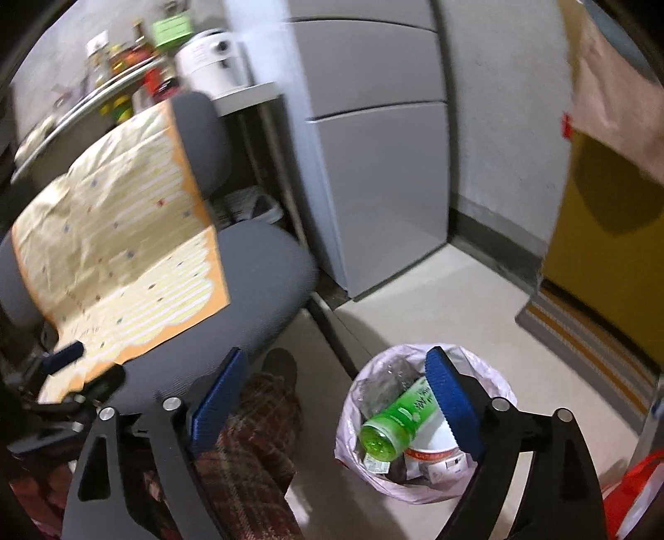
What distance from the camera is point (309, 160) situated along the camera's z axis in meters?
0.641

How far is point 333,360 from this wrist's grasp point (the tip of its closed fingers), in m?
0.665

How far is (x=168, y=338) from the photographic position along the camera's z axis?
28.4 centimetres

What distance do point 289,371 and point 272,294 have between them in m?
0.506

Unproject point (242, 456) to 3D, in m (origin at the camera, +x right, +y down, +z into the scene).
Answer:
(-0.109, 0.205, 0.238)

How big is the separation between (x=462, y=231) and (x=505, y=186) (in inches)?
12.45

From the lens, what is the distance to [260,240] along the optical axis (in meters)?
0.415

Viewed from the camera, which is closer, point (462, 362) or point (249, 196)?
point (462, 362)

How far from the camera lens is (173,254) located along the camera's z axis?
513 millimetres

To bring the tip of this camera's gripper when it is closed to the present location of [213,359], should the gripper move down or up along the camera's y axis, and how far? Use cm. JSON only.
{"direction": "down", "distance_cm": 4.9}

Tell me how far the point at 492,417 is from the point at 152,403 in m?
0.335

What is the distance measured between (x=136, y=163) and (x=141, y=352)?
41.0cm

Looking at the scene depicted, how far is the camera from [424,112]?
24.66 inches

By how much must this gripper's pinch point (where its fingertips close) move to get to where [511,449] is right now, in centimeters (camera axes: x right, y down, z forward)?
(4.7, 0.9, -8.3)

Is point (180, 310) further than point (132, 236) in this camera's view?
No

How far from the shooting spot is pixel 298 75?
17.12 inches

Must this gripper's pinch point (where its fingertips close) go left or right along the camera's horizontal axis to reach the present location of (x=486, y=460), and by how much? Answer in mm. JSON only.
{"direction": "right", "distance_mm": 38}

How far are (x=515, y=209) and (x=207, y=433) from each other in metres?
1.009

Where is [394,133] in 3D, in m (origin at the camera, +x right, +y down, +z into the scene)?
(0.169, -0.421, 0.621)

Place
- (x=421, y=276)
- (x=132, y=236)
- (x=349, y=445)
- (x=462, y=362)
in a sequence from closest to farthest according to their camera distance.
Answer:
(x=349, y=445), (x=462, y=362), (x=132, y=236), (x=421, y=276)

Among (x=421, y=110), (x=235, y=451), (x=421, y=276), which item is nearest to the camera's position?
(x=235, y=451)

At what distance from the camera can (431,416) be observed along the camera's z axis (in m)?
0.324

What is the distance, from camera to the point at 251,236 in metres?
0.436

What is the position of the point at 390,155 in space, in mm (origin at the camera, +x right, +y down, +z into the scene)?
(160, -366, 658)

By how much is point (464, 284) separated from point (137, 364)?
974 mm

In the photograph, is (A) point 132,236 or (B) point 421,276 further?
(B) point 421,276

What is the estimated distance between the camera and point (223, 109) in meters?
0.487
